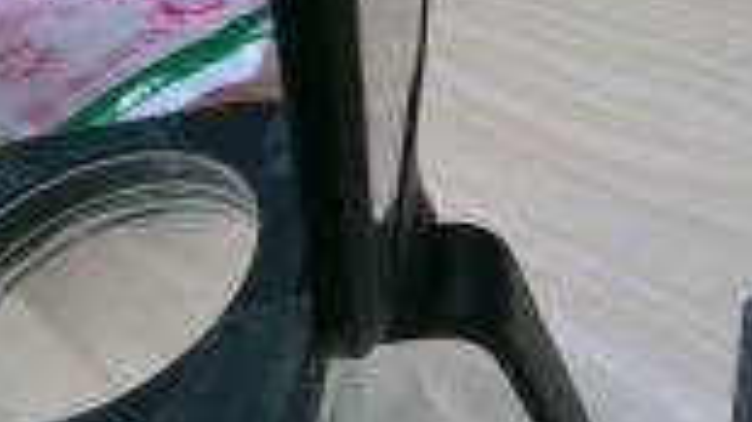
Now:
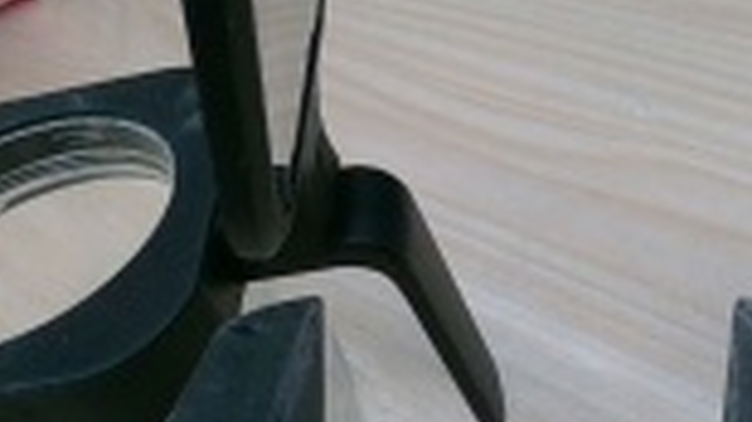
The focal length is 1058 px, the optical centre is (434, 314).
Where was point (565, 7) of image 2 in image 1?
[667, 9]
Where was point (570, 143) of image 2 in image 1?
[670, 163]
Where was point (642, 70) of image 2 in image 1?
[750, 84]
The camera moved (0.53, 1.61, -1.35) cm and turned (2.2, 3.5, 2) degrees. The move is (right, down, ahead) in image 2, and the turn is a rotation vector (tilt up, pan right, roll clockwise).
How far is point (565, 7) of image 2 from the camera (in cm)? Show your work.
Same point in image 1: (667, 9)
Lens distortion: small
Corrected for the turn = (667, 9) rotated by (-2.2, -3.5, -2) degrees = (588, 49)
Parallax in y = 49 − 7 = 42 px
Pixels from centre = 49 − 314 = -265 px
Depth = (focal length × move down − pixels from centre × move ahead) ÷ parallax = (1058 × 1.61 − (-265) × (-1.35)) ÷ 42 = (1703.38 − 357.75) ÷ 42 = 1345.63 ÷ 42 = 32.0 cm
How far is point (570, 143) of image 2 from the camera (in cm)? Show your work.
Same point in image 1: (670, 163)
Lens distortion: small
Corrected for the turn = (670, 163) rotated by (-2.2, -3.5, -2) degrees = (597, 199)
Parallax in y = 199 − 143 = 56 px
Pixels from centre = 199 − 314 = -115 px
Depth = (focal length × move down − pixels from centre × move ahead) ÷ parallax = (1058 × 1.61 − (-115) × (-1.35)) ÷ 56 = (1703.38 − 155.25) ÷ 56 = 1548.13 ÷ 56 = 27.6 cm
